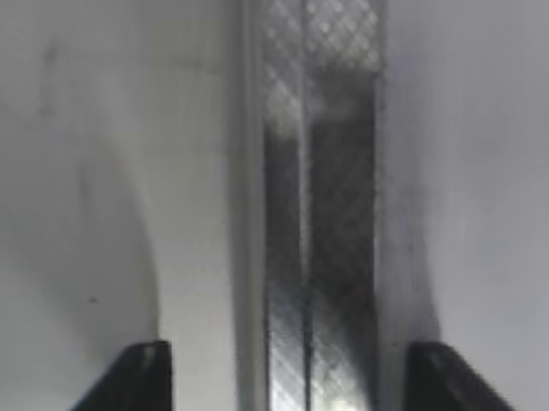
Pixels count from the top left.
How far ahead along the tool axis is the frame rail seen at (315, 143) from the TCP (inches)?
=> around 0.2 inches
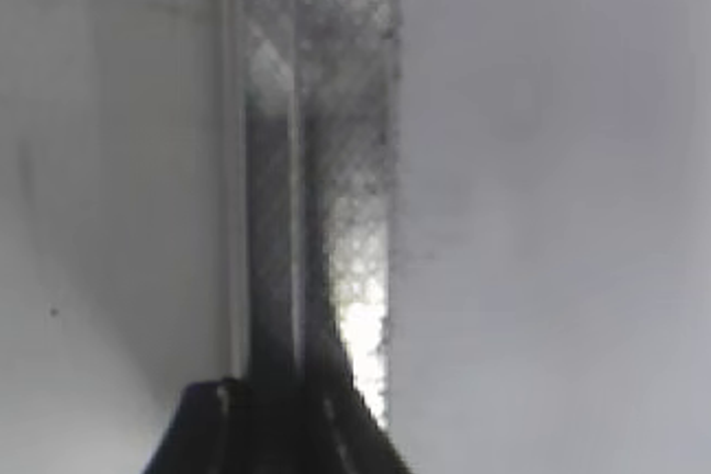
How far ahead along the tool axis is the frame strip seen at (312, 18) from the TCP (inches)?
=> around 0.3 inches
